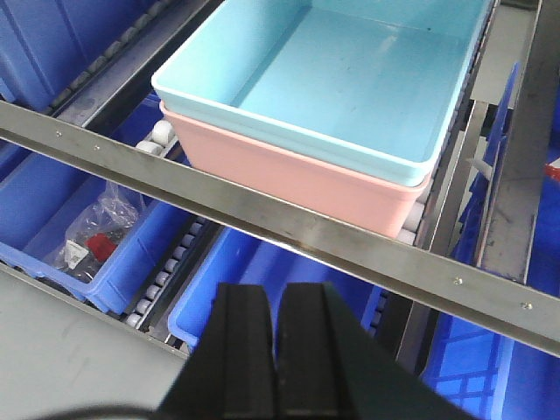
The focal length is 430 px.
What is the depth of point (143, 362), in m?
1.017
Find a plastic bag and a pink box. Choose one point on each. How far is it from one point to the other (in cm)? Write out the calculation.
Plastic bag: pixel (94, 235), depth ≈ 95.6 cm
Pink box: pixel (376, 205), depth ≈ 34.7 cm
Offset in the image plane ≈ 48.8 cm
Depth offset = 95.6 − 34.7 = 60.9 cm
Straight-line distance = √(offset in the image plane² + depth offset²) = √(48.8² + 60.9²) = 78.0 cm
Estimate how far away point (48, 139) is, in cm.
50.5
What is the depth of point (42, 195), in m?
0.964
